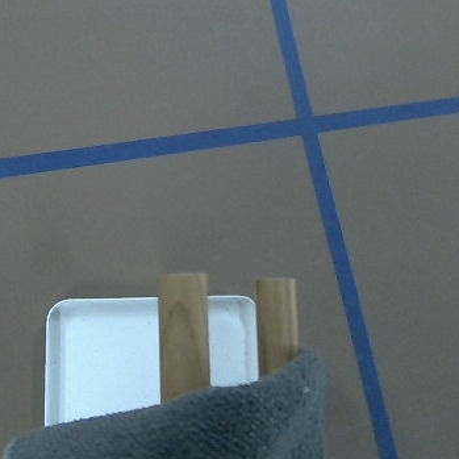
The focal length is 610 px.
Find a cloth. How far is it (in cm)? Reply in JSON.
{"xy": [218, 449], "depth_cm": 13.1}
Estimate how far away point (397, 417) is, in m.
0.36
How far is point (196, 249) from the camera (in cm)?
34.5
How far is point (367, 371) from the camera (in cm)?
35.6
